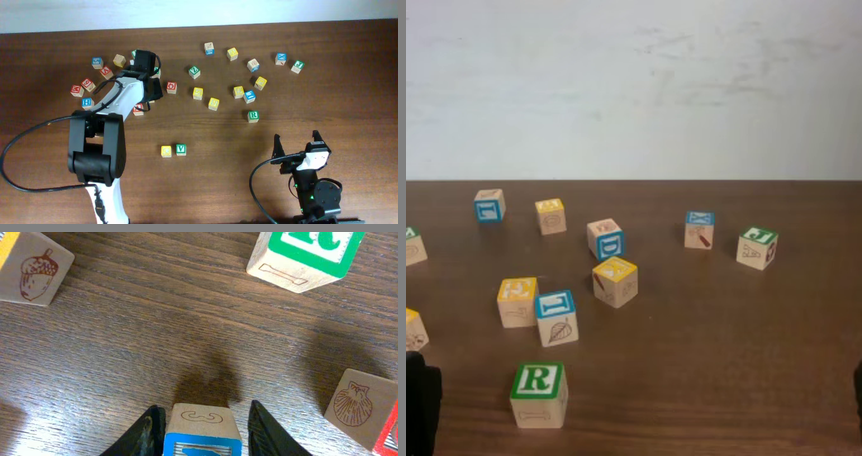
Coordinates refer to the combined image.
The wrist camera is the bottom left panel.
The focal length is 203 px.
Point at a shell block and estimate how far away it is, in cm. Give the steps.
Pixel: (361, 406)
Opposite edges: (358, 443), (376, 376)
Size in pixels = √((376 - 358)² + (443 - 376)²) = 69 px
Actual size ≈ 2.9 cm
Depth = focal length × actual size / size in pixels = 203 × 2.9 / 69 = 8.5 cm
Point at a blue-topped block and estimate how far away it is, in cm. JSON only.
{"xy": [202, 432], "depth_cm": 7.9}
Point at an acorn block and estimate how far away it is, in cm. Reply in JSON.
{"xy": [31, 269], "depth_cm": 8.3}
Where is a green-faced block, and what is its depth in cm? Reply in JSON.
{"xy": [305, 250], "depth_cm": 7.1}
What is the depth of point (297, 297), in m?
0.104
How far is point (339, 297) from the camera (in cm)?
10.4
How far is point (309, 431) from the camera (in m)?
0.110
